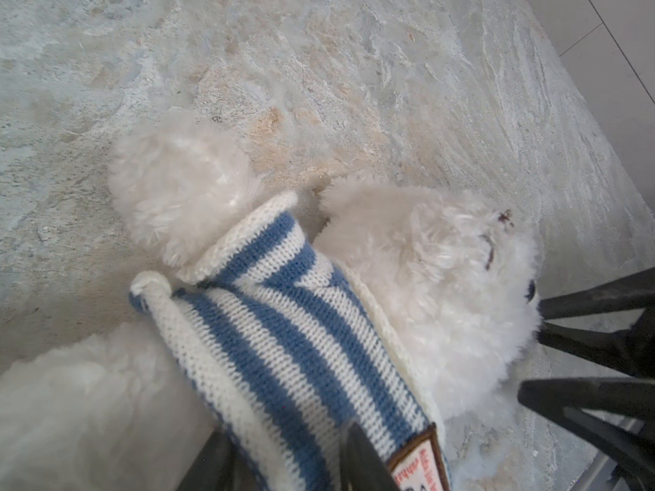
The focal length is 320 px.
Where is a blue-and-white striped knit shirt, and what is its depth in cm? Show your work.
Location: (278, 318)
Edges: (220, 420), (372, 325)
Size in the image = √((372 - 220)² + (420 - 325)²) = 179 px
Physical size ≈ 5.7 cm
Distance from the camera = focal length · physical size / size in the image = 320 · 5.7 / 179 = 10.2 cm
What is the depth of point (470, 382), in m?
0.127
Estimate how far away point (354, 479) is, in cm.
7.2
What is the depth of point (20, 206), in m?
0.158
